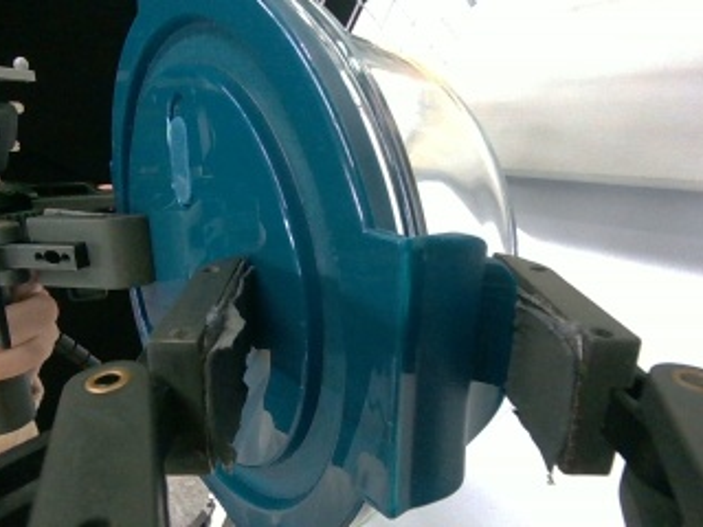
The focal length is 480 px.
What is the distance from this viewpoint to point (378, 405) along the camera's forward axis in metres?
0.075

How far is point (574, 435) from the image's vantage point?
69 mm

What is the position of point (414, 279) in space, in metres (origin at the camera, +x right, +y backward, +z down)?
(0.009, -0.068, 0.002)

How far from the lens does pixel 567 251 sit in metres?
0.288

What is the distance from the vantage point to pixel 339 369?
8.2 cm

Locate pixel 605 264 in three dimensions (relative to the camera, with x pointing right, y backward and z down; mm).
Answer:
(141, -272, 1)

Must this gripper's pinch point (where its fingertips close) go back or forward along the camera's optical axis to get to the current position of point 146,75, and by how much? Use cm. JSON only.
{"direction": "forward", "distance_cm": 3.1}

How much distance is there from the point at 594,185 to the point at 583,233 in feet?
0.103

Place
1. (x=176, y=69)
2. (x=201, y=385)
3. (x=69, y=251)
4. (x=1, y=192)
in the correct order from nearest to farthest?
(x=201, y=385)
(x=176, y=69)
(x=69, y=251)
(x=1, y=192)

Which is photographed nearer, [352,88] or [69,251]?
[352,88]

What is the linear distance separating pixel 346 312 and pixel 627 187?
261 mm

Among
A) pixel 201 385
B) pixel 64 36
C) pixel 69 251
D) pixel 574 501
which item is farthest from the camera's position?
pixel 64 36

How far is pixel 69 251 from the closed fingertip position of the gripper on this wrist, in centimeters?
10.0

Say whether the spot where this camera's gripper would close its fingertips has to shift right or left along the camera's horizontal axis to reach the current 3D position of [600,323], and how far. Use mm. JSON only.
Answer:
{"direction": "right", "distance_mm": 33}

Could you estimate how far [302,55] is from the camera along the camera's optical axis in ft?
0.248

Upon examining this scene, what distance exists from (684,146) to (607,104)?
0.055 metres

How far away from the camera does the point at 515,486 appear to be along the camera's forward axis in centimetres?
25.7

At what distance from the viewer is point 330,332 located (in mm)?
83

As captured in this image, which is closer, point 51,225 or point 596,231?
point 51,225

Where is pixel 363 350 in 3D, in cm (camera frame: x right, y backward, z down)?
(0.2, -7.7, 1.4)

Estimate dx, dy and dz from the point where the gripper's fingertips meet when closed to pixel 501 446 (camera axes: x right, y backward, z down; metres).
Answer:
(0.080, -0.156, 0.096)

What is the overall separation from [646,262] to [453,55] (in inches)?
9.08

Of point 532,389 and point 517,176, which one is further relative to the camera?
point 517,176

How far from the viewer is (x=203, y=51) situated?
0.102m

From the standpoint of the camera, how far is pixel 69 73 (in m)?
0.826

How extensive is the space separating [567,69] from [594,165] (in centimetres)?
8.1
